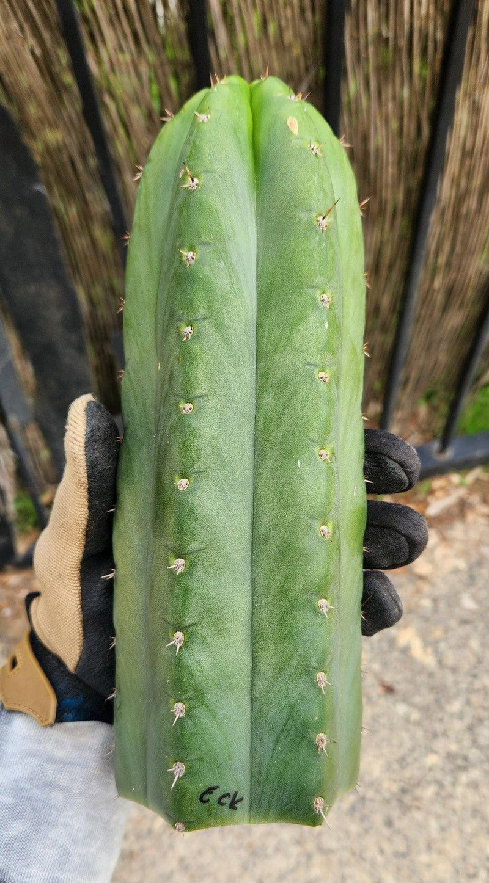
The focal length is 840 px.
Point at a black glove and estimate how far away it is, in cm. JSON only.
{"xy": [388, 526], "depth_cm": 31.2}
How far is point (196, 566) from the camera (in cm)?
25.2
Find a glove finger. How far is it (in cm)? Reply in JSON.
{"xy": [79, 534], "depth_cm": 29.6}
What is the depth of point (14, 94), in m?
0.342
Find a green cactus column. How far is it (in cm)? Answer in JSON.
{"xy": [241, 469], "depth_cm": 25.4}
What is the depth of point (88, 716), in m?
0.336
